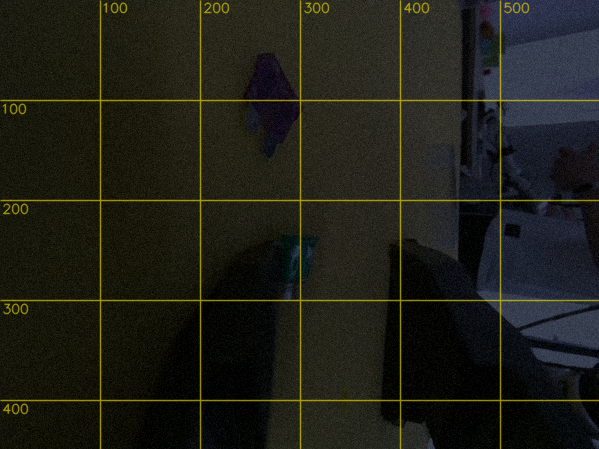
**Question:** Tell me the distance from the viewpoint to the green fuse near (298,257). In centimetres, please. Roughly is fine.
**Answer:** 10

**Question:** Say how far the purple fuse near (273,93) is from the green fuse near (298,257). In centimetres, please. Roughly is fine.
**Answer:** 4

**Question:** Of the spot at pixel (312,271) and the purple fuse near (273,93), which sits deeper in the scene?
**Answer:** spot at pixel (312,271)

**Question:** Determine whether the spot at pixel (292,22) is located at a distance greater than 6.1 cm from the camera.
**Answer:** Yes.

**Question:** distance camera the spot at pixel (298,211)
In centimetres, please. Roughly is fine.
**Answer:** 11

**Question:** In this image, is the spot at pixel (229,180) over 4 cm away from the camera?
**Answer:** Yes.

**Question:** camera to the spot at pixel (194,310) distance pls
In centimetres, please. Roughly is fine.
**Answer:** 7

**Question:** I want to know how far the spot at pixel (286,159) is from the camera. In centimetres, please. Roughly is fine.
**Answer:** 11

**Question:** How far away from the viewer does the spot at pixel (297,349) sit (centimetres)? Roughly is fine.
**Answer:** 11

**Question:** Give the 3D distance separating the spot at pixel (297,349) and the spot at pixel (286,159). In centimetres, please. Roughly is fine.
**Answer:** 6

